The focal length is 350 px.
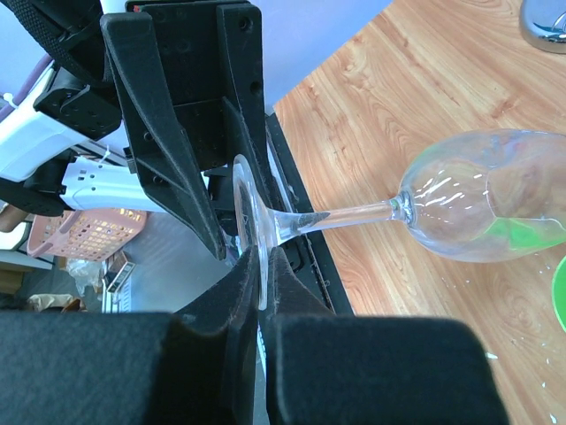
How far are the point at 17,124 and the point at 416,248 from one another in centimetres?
44.9

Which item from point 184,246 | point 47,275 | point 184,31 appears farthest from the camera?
point 47,275

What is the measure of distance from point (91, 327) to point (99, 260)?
1019 millimetres

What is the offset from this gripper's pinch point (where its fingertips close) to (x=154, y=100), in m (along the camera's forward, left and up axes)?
(0.013, 0.053, 0.071)

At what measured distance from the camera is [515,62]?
0.431 m

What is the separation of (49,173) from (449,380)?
512 millimetres

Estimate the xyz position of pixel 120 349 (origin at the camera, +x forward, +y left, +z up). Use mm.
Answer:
(31, 15, -13)

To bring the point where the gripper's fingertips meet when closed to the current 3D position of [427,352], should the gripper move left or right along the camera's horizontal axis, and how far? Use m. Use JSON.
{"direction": "right", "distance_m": 0.020}

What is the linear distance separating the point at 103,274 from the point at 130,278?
0.168 meters

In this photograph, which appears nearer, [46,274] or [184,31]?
[184,31]

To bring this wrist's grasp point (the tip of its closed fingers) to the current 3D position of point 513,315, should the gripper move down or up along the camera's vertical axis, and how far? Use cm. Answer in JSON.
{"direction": "down", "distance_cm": 8.6}

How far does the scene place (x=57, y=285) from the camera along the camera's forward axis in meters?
3.216

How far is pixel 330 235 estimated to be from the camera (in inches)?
20.17

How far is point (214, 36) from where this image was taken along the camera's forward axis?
7.01 inches

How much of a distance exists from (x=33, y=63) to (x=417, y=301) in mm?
708

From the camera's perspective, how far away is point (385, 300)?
1.399 feet

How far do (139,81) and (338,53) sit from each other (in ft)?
1.893

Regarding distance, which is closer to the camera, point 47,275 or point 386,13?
point 386,13

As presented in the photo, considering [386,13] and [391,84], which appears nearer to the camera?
[391,84]

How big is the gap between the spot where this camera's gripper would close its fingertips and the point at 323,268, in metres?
0.369

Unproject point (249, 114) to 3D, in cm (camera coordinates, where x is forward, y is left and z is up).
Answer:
(18.3, 1.6, 5.1)

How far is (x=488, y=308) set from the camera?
0.355 meters

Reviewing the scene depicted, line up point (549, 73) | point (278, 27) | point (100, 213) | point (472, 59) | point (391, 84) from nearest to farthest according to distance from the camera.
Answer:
point (549, 73), point (472, 59), point (391, 84), point (278, 27), point (100, 213)

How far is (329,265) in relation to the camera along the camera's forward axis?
50.0cm

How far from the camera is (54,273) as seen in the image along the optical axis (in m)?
3.402

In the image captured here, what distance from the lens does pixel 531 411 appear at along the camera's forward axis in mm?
307

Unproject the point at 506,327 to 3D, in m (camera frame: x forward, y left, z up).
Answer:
(0.340, -0.226, -0.117)
